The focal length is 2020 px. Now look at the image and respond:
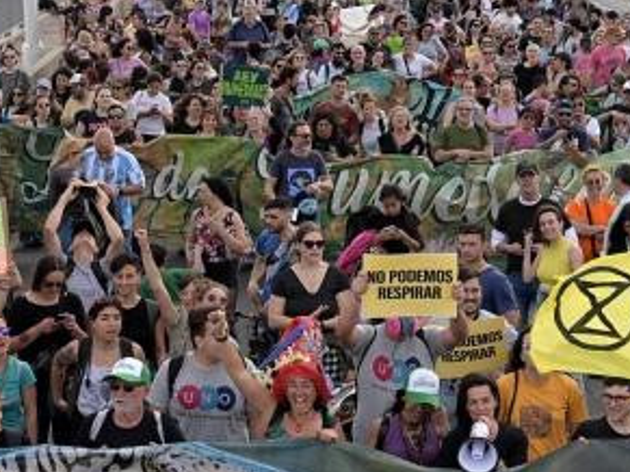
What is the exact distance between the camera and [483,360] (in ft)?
33.4

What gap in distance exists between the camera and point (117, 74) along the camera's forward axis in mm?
21923

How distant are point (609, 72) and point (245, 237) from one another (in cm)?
1036

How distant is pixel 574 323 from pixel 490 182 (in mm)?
7418

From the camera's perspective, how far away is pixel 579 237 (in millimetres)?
14094

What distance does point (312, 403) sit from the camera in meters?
9.09

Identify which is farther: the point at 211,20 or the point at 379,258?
the point at 211,20

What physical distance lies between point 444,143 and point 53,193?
11.4 ft

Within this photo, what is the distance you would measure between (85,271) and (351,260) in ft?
5.22

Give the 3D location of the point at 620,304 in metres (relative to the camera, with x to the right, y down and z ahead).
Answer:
(1.44, 0.32, 9.50)

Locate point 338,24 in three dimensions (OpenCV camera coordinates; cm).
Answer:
(36, -316, 3025)

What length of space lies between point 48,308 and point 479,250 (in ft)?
7.71

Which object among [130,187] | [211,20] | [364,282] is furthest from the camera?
[211,20]

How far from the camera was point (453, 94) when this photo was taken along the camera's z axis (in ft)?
69.4

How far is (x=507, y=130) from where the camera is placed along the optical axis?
1932 cm

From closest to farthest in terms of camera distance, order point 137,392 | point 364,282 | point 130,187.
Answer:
point 137,392, point 364,282, point 130,187

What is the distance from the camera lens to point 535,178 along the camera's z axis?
14.1 m

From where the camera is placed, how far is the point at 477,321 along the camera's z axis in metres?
10.2

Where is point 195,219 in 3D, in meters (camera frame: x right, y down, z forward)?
(-0.81, -0.11, 13.84)

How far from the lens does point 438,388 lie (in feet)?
29.9

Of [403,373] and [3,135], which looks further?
[3,135]

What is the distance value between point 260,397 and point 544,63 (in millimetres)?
14921
